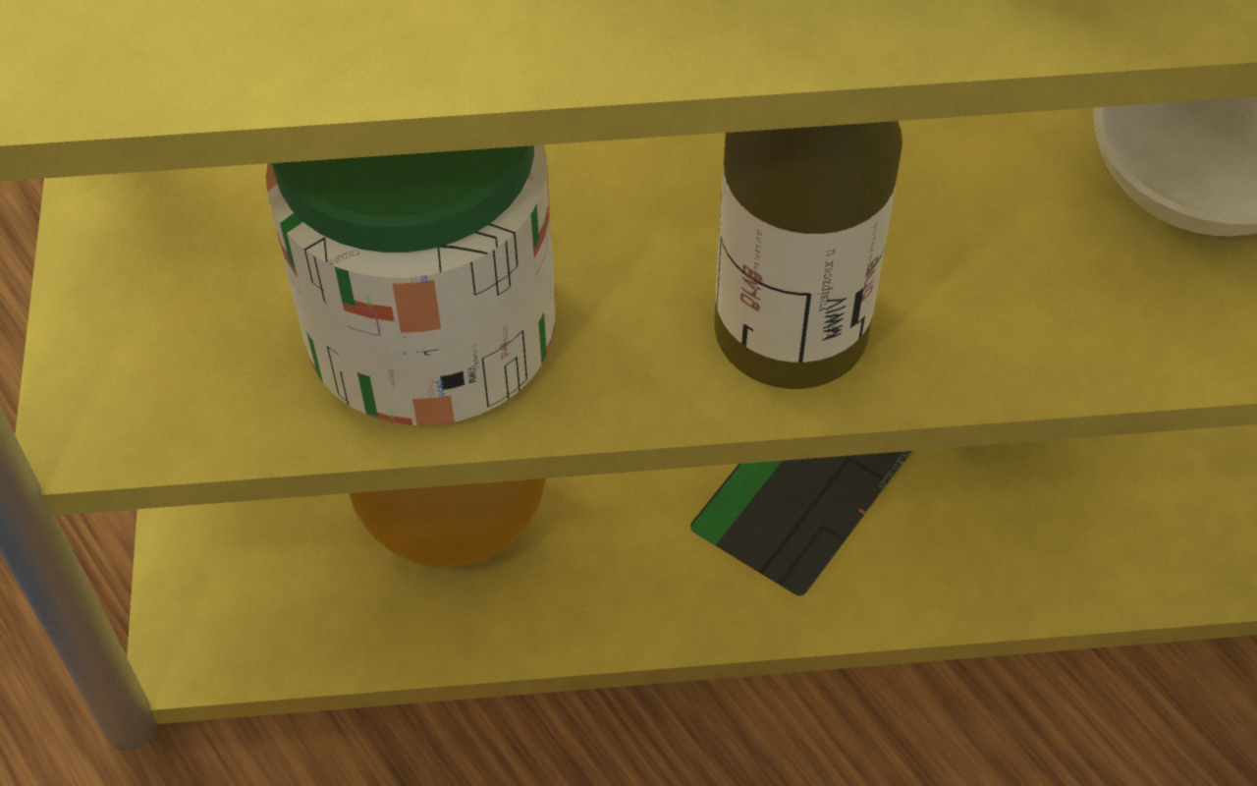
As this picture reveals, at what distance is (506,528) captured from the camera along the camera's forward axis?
70.2cm

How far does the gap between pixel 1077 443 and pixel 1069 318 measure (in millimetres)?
169

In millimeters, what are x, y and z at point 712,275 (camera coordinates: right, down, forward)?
(28, -39, 622)

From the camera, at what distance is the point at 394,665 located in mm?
714

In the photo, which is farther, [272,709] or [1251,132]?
[272,709]

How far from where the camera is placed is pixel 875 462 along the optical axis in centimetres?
76.4

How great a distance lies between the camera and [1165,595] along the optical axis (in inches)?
28.74

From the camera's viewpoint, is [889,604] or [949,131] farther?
[889,604]

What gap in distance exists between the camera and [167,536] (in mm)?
746

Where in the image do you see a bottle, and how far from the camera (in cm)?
(802, 248), 53.7 cm

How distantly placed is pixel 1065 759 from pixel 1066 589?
0.219ft

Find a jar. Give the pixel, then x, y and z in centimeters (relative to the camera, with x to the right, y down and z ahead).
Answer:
(420, 276), at (-5.7, -3.2, 52.0)

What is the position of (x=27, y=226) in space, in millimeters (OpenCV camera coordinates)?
(-272, -75, 851)

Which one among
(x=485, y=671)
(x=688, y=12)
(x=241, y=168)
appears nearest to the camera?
(x=688, y=12)

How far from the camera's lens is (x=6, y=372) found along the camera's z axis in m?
0.806

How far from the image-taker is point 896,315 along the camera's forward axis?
0.612 metres

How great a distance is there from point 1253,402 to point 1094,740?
0.175 meters

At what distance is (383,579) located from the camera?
2.412 ft

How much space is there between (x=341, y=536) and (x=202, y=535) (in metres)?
0.055
